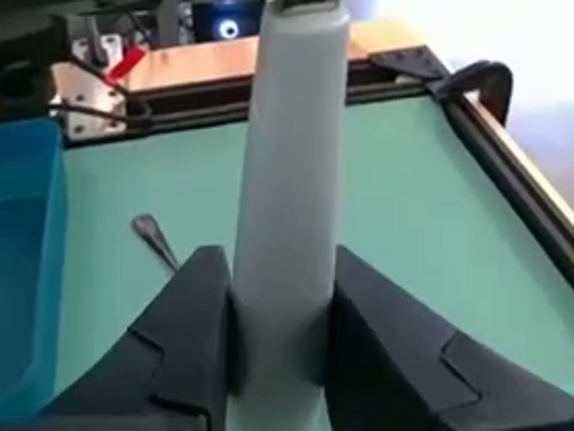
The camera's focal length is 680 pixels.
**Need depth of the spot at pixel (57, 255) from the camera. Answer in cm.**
45.4 centimeters

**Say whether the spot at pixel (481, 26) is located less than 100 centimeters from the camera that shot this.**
No

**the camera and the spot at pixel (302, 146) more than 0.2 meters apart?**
No

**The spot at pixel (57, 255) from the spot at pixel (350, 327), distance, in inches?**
15.9 inches

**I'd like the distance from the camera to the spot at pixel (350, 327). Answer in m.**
0.085 meters

